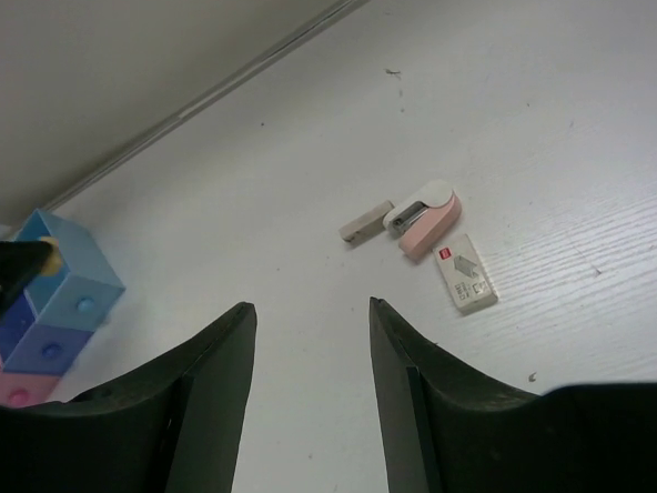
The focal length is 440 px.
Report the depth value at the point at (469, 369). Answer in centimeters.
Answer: 8.7
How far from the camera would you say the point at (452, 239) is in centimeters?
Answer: 37.1
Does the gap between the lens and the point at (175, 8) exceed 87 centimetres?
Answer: Nope
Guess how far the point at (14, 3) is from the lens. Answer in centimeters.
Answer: 47.2
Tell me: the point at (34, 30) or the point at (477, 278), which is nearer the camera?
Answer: point at (477, 278)
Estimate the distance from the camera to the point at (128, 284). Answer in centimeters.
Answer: 56.4
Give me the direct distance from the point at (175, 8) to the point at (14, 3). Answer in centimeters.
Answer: 16.6
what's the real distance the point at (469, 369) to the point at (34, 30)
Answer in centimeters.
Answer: 61.8
